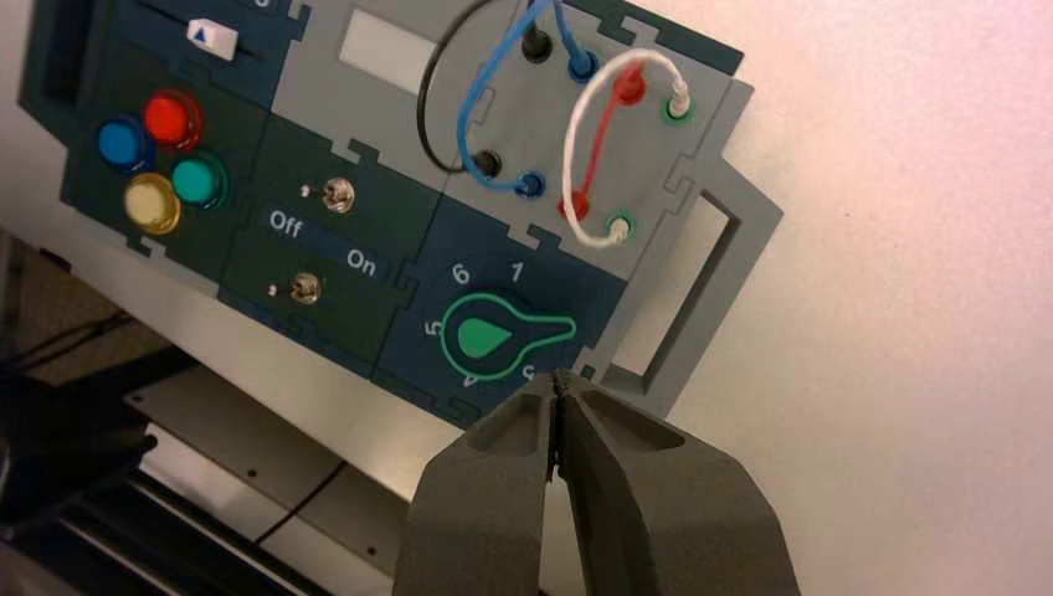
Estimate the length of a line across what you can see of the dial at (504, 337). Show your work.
True size ≈ 3.9 cm
Edges: (491, 380), (515, 307)
Size in the image = √((515 - 491)² + (380 - 307)²) = 77 px
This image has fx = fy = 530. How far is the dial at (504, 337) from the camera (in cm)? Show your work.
Distance from the camera = focal length · true size / size in the image = 530 · 3.9 / 77 = 26.8 cm
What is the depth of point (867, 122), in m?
0.292
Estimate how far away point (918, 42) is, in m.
0.282
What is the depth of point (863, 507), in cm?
33.2
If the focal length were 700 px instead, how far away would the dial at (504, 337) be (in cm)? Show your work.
Distance from the camera = focal length · true size / size in the image = 700 · 3.9 / 77 = 35.5 cm
